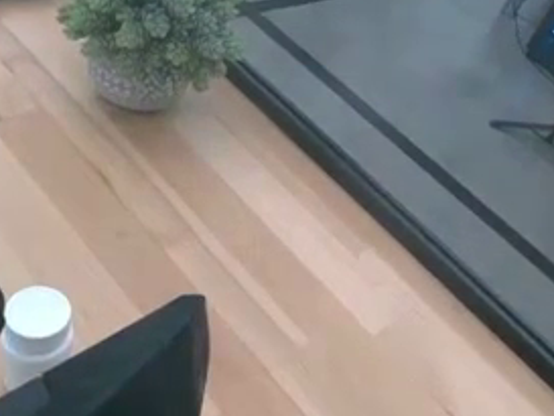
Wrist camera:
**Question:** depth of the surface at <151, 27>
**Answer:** 53.2cm

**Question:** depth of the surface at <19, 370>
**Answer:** 39.8cm

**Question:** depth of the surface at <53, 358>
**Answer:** 39.3cm

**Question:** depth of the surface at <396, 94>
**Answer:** 237.0cm

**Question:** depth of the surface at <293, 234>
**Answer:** 59.2cm

